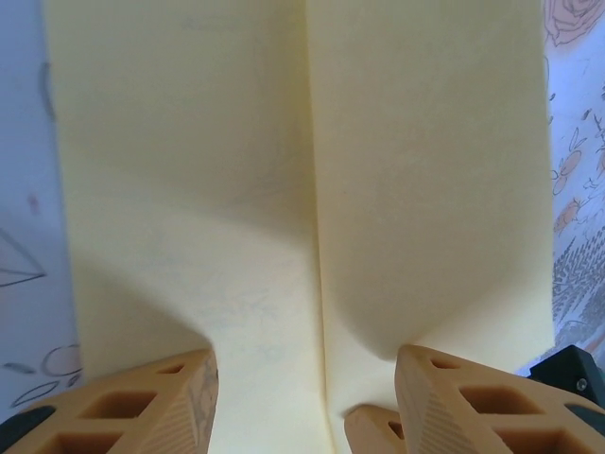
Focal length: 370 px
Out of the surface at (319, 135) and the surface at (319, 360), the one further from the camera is the surface at (319, 360).
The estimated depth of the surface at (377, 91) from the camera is 7.6 centimeters.
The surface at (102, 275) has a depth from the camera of 6.8 centimeters.
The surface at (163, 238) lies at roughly 7.1 centimeters from the camera.
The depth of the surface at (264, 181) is 7.7 centimeters.
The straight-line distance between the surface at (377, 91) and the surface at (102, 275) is 6.5 centimeters.
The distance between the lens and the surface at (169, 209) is 6.9 centimeters.
